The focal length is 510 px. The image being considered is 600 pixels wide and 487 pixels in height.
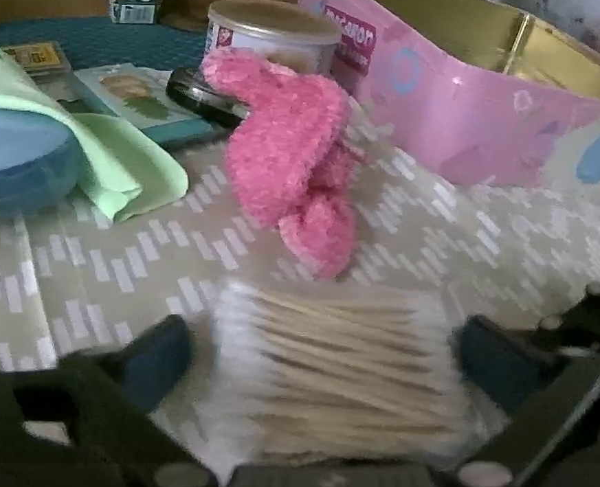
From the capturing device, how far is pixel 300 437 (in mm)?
135

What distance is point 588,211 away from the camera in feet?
1.002

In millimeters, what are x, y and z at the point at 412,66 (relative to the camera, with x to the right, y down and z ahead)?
(66, -103, 284)

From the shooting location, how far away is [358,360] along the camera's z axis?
0.494ft

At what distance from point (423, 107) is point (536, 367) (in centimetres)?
20.0

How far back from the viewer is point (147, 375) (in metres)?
0.121

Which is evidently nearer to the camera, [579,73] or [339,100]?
[339,100]

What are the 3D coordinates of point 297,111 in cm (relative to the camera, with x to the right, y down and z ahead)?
(-0.1, -5.2, 19.9)

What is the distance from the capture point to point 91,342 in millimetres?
152

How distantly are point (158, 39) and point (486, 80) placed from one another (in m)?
0.274

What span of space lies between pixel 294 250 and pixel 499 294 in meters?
0.096

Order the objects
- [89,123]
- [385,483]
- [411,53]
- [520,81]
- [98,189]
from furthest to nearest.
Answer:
[411,53] > [520,81] > [89,123] > [98,189] > [385,483]

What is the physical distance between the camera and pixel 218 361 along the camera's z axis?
157 millimetres

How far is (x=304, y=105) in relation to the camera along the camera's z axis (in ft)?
0.657

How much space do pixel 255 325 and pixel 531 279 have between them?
146 mm

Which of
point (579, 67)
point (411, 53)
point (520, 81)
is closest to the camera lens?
point (520, 81)

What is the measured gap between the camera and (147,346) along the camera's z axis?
0.123m

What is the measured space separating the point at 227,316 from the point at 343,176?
0.247 feet

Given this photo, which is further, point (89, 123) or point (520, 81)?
point (520, 81)

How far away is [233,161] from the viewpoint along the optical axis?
8.04 inches

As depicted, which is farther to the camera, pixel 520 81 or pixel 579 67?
pixel 579 67

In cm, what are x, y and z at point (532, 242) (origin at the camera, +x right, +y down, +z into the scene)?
(12.7, 0.1, 26.2)

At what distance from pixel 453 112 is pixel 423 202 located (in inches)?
2.07
